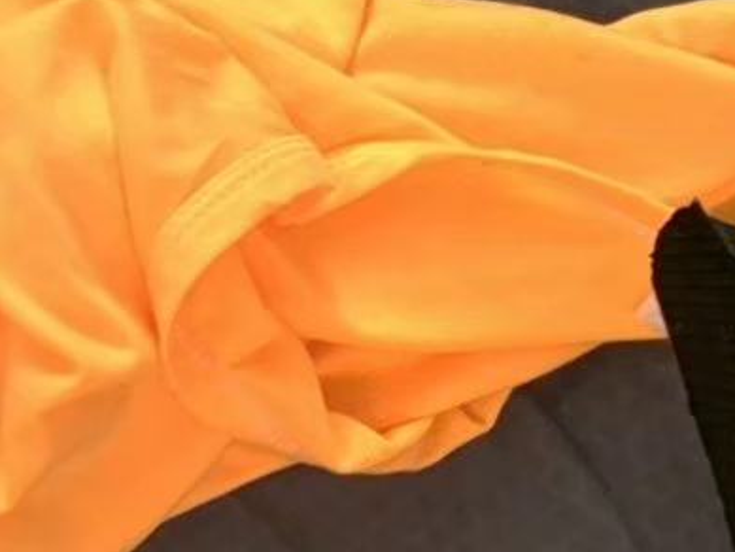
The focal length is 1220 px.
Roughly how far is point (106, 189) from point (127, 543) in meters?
0.085

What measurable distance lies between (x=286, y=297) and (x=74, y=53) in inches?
2.93

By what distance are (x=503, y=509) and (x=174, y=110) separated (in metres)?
0.130

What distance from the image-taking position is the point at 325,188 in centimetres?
27.7

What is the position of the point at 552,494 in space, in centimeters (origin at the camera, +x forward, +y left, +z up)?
(31.8, -4.4, -5.4)

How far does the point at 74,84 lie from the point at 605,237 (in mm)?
128

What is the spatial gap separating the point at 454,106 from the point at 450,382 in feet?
0.223

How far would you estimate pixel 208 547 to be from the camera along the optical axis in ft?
1.017

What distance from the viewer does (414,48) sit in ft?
1.029

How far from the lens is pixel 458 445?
305mm

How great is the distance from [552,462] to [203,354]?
100mm

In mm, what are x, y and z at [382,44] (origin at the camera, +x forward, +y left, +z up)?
(314, -3, 58)

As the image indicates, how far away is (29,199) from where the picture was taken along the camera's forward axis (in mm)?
259

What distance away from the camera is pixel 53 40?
270 mm

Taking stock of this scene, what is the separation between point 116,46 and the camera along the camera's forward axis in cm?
27.2

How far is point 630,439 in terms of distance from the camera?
322 millimetres

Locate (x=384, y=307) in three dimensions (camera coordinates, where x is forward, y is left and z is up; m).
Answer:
(0.292, -0.003, -0.007)

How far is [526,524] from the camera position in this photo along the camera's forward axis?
0.317 meters
